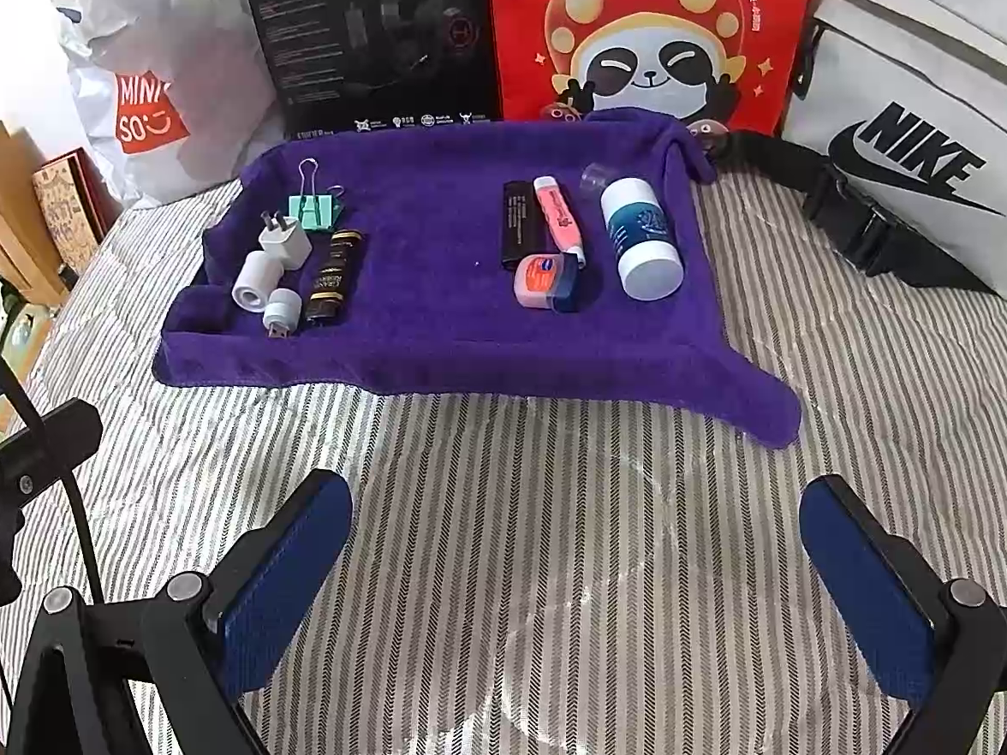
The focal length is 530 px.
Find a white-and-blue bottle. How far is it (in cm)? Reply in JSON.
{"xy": [640, 234], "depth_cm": 29.2}
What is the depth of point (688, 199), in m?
0.318
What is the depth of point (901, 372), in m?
0.274
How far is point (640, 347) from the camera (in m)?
0.246
